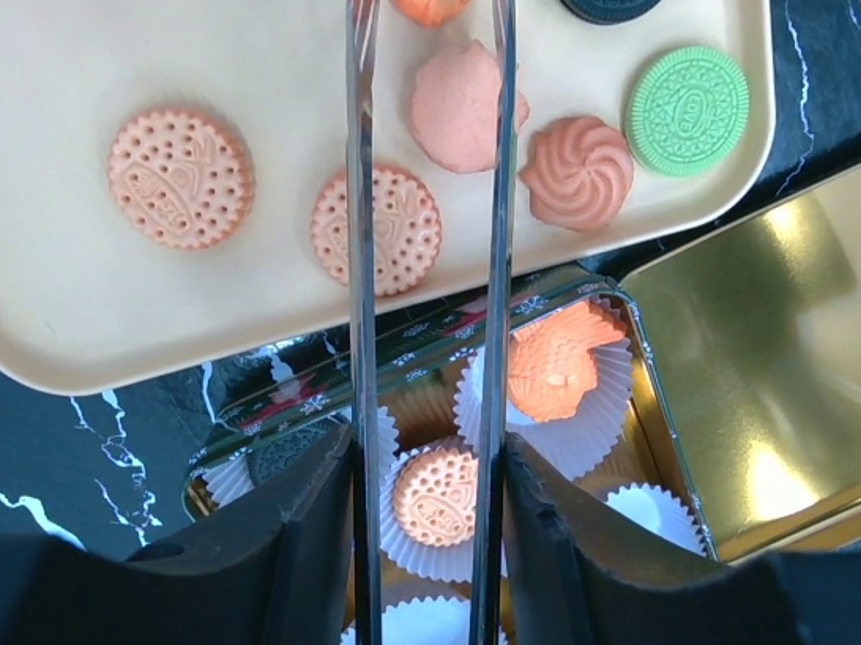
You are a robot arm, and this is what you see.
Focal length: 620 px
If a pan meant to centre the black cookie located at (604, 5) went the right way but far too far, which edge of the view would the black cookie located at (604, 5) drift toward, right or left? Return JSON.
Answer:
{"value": "left"}
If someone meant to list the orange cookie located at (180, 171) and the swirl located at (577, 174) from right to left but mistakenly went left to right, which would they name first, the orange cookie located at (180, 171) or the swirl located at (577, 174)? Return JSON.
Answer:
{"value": "the orange cookie"}
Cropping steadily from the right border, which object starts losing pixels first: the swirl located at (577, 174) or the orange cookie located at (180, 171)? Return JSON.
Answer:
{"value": "the swirl"}
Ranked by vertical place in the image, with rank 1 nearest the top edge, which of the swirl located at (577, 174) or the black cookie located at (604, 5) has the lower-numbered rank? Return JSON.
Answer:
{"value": "the black cookie"}
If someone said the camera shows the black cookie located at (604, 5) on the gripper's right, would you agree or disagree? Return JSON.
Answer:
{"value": "agree"}
